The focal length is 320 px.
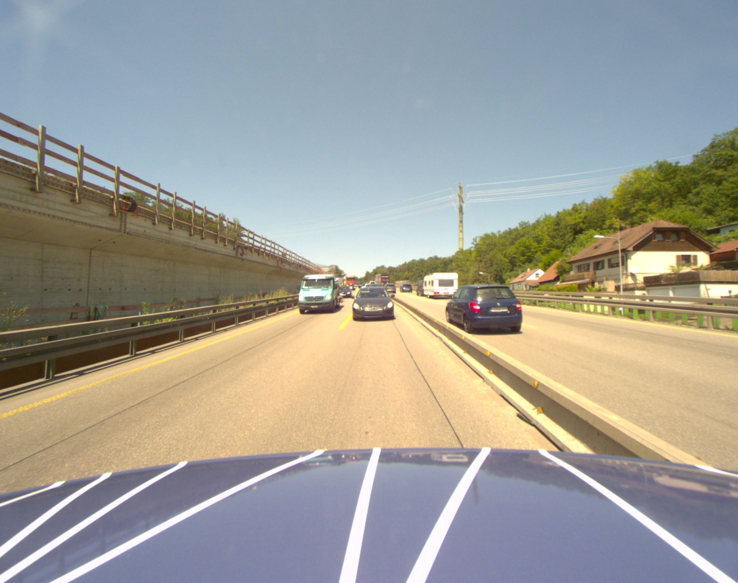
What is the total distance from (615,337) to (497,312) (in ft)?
13.5

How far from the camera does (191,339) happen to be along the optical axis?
10.6m

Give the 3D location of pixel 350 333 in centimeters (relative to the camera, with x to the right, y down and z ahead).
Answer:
(-64, 147, 1129)

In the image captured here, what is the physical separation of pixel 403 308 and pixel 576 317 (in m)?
9.35

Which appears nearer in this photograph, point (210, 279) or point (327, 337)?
point (327, 337)

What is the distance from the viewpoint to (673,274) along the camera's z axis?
29839mm

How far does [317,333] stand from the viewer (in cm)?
1163

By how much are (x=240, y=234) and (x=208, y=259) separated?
385 cm

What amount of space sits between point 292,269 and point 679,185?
3703 inches

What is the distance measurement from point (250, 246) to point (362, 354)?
18.4 m

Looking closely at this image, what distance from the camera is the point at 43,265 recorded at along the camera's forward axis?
9.89 meters

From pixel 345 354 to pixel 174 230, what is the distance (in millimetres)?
11106

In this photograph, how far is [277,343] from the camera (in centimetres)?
974

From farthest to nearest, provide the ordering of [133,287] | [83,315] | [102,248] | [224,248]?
[224,248], [133,287], [102,248], [83,315]

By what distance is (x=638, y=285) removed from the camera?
112 feet

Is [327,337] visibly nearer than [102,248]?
Yes

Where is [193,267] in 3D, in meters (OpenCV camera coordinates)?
(-9.65, -1.33, 18.04)

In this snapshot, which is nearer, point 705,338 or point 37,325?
point 705,338

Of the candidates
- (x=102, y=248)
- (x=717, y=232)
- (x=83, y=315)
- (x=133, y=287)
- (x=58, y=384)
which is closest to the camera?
(x=58, y=384)

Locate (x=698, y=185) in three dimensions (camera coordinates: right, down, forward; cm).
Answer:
(7573, -2427, 7185)

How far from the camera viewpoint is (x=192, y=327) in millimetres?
10090

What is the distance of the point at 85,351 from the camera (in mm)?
6471

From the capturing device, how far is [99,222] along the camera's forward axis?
34.8ft
